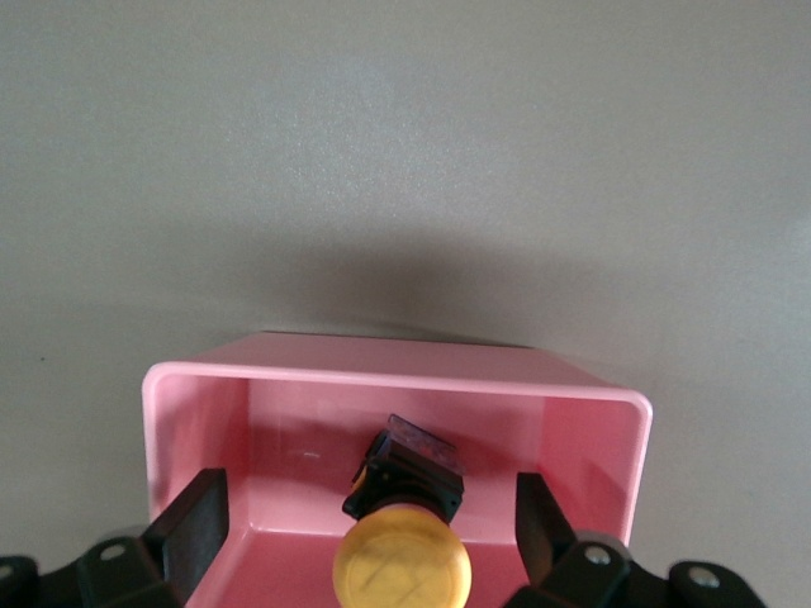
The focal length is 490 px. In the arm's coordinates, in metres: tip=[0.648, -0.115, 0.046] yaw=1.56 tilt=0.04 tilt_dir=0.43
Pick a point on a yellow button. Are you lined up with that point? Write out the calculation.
Yellow button: at (402, 571)
Spot straight below the gripper: (376, 484)
Error right in the picture ≈ 0.008 m
Error up in the picture ≈ -0.009 m
Picture right, in the arm's axes = (cos(yaw), sin(yaw)) = (cos(1.56), sin(1.56)) = (0.011, 1.000)
Picture up, in the arm's axes = (-sin(yaw), cos(yaw)) = (-1.000, 0.011)
Move = error right × picture right + error up × picture up = 0.008 × (0.011, 1.000) + (-0.009) × (-1.000, 0.011) = (0.009, 0.008) m
Target = tip + move = (0.648, -0.115) + (0.009, 0.008) = (0.657, -0.107) m
Distance to move = √(0.009² + 0.008²) = 0.012 m
Lined up (within 0.02 m)? 0.012 < 0.02, so yes
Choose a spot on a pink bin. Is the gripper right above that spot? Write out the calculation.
Pink bin: at (190, 392)
Spot straight below the gripper: (376, 484)
Error right in the picture ≈ -0.058 m
Error up in the picture ≈ 0.034 m
Picture right, in the arm's axes = (cos(yaw), sin(yaw)) = (cos(1.56), sin(1.56)) = (0.011, 1.000)
Picture up, in the arm's axes = (-sin(yaw), cos(yaw)) = (-1.000, 0.011)
Move = error right × picture right + error up × picture up = -0.058 × (0.011, 1.000) + 0.034 × (-1.000, 0.011) = (-0.035, -0.058) m
Target = tip + move = (0.648, -0.115) + (-0.035, -0.058) = (0.613, -0.173) m
Distance to move = √((-0.035)² + (-0.058)²) = 0.068 m
Lined up (within 0.02 m)? 0.068 ≥ 0.02, so no
